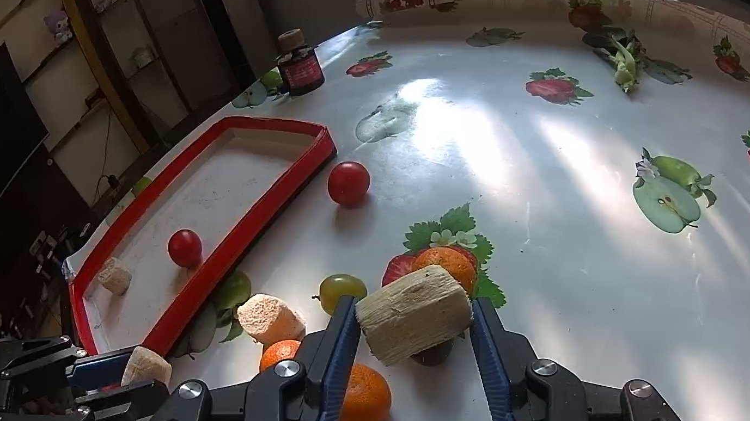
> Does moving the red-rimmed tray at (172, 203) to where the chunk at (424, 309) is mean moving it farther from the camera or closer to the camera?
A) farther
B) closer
B
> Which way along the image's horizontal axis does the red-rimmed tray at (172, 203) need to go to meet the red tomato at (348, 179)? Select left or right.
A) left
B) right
B
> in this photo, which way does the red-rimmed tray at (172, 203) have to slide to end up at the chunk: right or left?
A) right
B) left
A
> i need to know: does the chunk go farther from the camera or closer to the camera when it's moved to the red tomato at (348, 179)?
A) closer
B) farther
B
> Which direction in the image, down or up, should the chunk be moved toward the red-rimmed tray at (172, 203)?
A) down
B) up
B
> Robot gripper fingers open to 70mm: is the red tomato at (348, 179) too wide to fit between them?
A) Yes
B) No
B
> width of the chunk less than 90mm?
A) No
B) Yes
B
